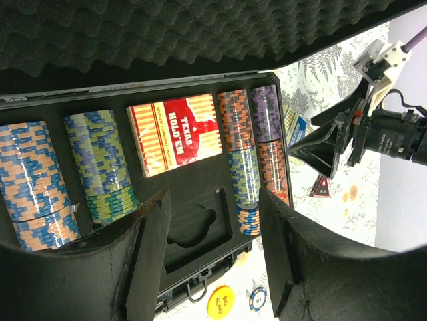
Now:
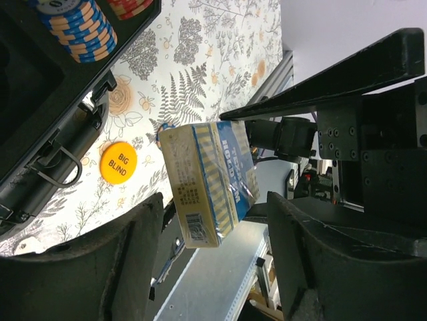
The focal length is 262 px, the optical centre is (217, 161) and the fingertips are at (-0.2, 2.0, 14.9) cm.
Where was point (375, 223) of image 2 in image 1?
out of view
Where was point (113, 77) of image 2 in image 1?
[250, 245]
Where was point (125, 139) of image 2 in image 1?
[232, 287]
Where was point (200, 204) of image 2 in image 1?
out of view
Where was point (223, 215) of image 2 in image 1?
out of view
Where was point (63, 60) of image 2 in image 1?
[235, 229]
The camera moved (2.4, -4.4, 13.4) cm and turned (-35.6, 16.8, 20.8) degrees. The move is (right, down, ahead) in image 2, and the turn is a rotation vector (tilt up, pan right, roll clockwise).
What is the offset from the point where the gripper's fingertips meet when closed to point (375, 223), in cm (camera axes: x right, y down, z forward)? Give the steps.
Same point in image 1: out of view, so can't triangulate
Depth by eye ≈ 13.6 cm
Right of the camera = (x − centre x) × depth / focal length = (375 − 217) × 13.6 / 262 = 8.2 cm
Down from the camera = (y − centre y) × depth / focal length = (223 − 161) × 13.6 / 262 = 3.2 cm
From the fingertips = (right, down, depth) − fingertips = (8.2, 3.2, 13.6) − (-0.2, 2.0, 14.9) = (8.4, 1.2, -1.3) cm
Between the fingers? no
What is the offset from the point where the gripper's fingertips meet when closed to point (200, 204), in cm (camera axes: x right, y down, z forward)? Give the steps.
Same point in image 1: out of view, so can't triangulate
Depth by eye ≈ 13.3 cm
Right of the camera = (x − centre x) × depth / focal length = (200 − 217) × 13.3 / 262 = -0.9 cm
Down from the camera = (y − centre y) × depth / focal length = (204 − 161) × 13.3 / 262 = 2.2 cm
From the fingertips = (right, down, depth) − fingertips = (-0.9, 2.2, 13.3) − (-0.2, 2.0, 14.9) = (-0.7, 0.2, -1.6) cm
Between the fingers? maybe
